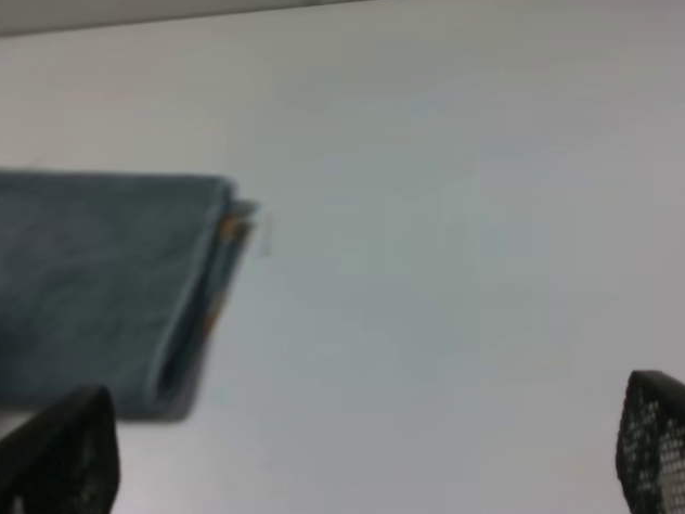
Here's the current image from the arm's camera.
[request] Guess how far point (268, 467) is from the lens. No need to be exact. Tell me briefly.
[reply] Estimated at 376 mm.
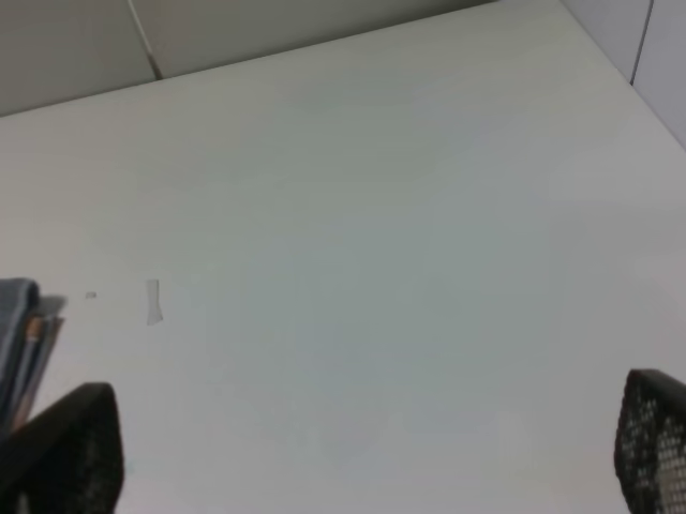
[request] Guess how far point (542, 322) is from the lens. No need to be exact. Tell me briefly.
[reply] Estimated at 431 mm.
